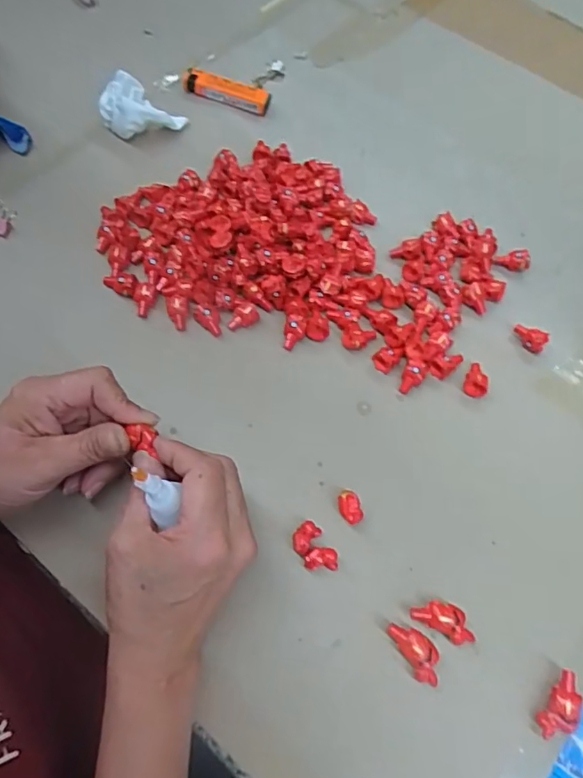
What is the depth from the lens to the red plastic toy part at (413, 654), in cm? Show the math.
Edge pixels: (393, 622), (433, 687)
Real size parallel to the image plane ≈ 4.5 cm
Size in pixels = √((433 - 393)² + (687 - 622)²) = 76 px
Focal length ≈ 560 px
Depth = focal length · real size / size in pixels = 560 · 4.5 / 76 = 33.2 cm
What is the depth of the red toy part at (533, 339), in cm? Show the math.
Edge pixels: (513, 328), (548, 342)
Real size parallel to the image plane ≈ 2.9 cm
Size in pixels = √((548 - 513)² + (342 - 328)²) = 38 px
Depth = focal length · real size / size in pixels = 560 · 2.9 / 38 = 42.7 cm
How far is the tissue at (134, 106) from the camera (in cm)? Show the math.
Edge pixels: (114, 75), (183, 129)
Real size parallel to the image plane ≈ 7.6 cm
Size in pixels = √((183 - 114)² + (129 - 75)²) = 88 px
Depth = focal length · real size / size in pixels = 560 · 7.6 / 88 = 48.4 cm
